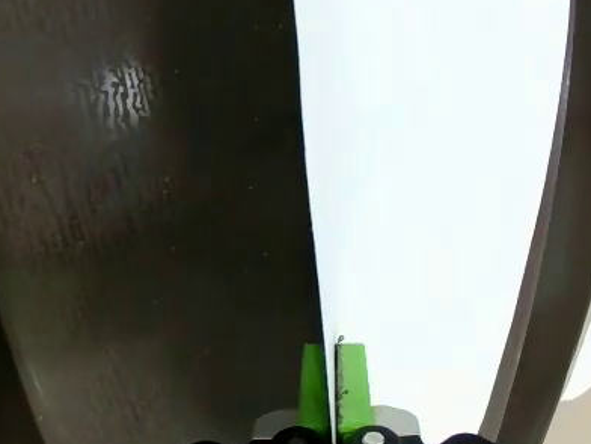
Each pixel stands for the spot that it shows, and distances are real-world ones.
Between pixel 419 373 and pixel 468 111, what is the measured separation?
0.131 metres

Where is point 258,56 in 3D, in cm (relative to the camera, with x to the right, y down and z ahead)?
(-1.2, -5.2, 16.5)

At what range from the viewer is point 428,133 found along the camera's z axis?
205 mm

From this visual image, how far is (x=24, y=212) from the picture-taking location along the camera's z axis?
0.148 meters

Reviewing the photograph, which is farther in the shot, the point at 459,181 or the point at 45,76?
the point at 459,181

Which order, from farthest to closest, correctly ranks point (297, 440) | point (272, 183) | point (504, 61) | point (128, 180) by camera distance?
point (504, 61)
point (272, 183)
point (128, 180)
point (297, 440)

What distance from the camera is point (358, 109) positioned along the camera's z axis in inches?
7.32

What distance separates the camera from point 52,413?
6.86 inches

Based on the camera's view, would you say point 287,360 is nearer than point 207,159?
No

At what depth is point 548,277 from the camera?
27.4 cm

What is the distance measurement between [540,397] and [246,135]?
9.83 inches

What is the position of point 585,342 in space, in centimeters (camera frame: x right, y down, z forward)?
(20.9, 8.7, 34.8)

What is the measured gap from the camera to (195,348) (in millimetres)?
193

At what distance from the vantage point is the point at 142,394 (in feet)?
0.625

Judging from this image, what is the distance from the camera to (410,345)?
0.812 ft

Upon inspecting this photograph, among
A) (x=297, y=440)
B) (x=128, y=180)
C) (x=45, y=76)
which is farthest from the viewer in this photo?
(x=128, y=180)

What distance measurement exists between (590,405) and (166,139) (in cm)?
42.5

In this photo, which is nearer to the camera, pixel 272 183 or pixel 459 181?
pixel 272 183

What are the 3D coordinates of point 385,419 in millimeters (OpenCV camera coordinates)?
(19, 43, 113)

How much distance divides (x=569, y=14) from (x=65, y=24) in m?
0.211

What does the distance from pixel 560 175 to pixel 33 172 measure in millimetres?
237

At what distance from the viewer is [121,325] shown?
17.6 centimetres
